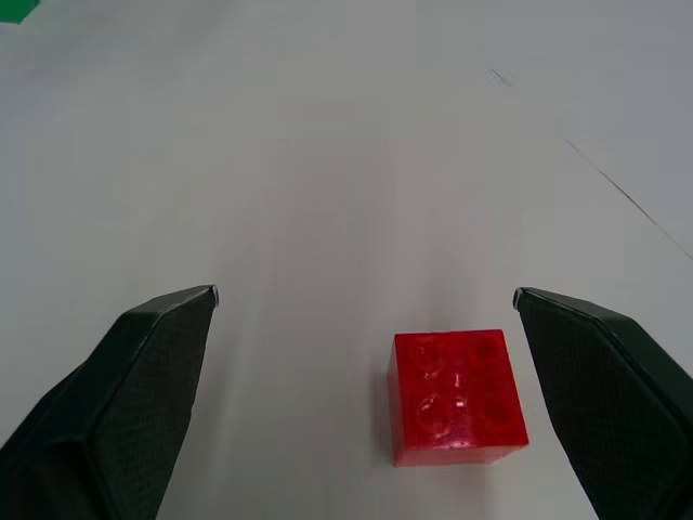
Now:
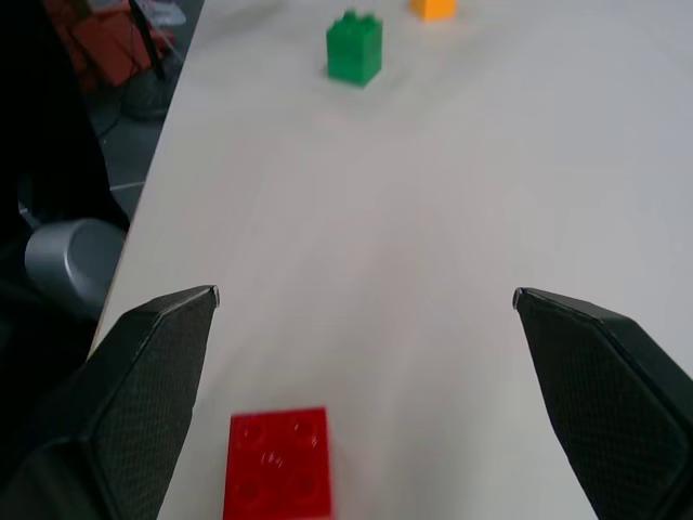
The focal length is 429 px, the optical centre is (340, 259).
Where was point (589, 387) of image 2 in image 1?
on the gripper
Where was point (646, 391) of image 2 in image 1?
on the gripper
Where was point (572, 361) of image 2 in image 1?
on the gripper
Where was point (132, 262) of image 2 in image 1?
out of view
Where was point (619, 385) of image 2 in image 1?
on the gripper
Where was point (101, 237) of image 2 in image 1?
out of view
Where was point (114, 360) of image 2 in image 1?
on the gripper
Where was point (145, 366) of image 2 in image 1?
on the gripper
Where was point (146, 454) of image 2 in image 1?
on the gripper
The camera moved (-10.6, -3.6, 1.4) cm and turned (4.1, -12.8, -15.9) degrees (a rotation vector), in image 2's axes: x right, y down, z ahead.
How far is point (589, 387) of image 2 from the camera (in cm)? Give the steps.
In image 1: it moves with the camera, so can't triangulate
Estimated depth ≈ 7.3 cm
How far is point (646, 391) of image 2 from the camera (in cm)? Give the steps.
In image 1: it moves with the camera, so can't triangulate
Estimated depth ≈ 6.1 cm
